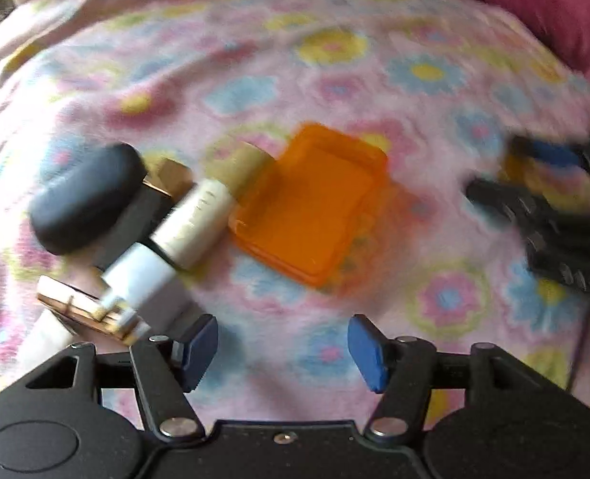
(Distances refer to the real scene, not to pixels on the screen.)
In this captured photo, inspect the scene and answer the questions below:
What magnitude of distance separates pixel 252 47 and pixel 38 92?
0.747 ft

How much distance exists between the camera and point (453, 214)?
204mm

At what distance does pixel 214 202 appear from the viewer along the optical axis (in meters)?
0.198

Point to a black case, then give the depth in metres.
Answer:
(89, 202), 0.191 metres

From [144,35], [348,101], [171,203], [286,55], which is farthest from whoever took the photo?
[144,35]

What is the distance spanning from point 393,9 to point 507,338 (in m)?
0.352

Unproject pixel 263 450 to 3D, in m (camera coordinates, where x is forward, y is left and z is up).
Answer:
(0.053, 0.005, -0.036)

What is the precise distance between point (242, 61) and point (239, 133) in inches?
3.31

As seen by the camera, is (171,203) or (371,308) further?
(171,203)

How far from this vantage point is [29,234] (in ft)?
0.677

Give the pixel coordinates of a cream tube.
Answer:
[199, 219]

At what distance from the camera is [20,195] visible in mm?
222

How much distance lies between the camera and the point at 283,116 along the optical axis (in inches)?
9.49

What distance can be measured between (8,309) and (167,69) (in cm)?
22.7

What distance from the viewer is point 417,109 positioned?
0.240 m

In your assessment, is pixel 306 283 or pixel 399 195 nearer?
pixel 306 283

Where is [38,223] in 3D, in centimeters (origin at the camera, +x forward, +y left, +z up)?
(18.3, 16.2, 1.0)

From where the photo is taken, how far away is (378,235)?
20.2cm

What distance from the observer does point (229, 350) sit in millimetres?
179
